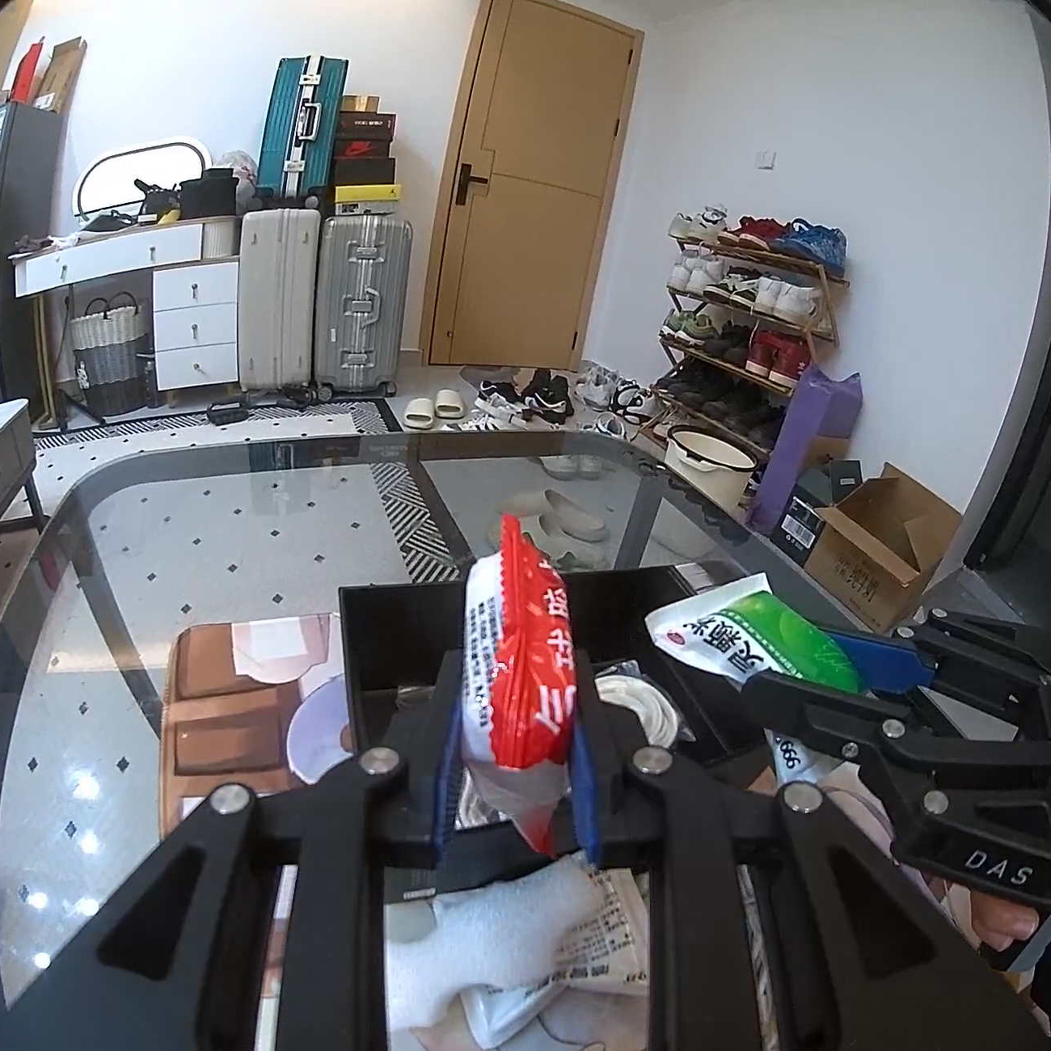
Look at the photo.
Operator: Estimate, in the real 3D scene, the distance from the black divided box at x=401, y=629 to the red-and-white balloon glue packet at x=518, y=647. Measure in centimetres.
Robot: Looks like 13.5 cm.
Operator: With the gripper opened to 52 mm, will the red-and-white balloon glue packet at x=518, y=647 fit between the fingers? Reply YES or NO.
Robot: YES.
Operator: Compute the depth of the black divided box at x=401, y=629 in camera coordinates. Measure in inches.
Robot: Approximately 8.7 in.
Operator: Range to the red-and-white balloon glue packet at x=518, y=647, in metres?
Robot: 0.098 m from the camera.
